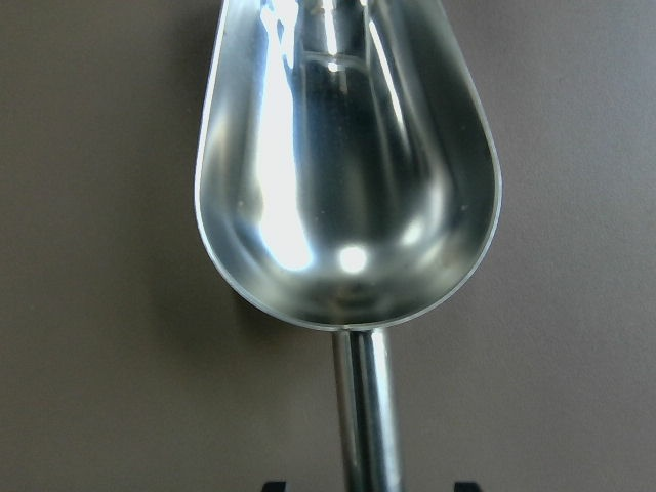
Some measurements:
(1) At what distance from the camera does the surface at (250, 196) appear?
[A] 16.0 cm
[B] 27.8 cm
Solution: [A] 16.0 cm
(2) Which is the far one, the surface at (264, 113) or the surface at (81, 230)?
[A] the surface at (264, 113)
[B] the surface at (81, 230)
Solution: [B] the surface at (81, 230)
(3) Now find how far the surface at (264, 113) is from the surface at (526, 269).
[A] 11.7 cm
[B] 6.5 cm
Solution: [A] 11.7 cm
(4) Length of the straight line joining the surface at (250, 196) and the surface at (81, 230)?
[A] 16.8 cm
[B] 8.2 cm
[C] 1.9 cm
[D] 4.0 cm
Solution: [B] 8.2 cm
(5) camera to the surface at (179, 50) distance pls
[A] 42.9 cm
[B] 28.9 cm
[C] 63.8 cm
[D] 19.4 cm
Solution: [D] 19.4 cm
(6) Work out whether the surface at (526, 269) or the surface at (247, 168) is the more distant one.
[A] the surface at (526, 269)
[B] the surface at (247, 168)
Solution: [A] the surface at (526, 269)
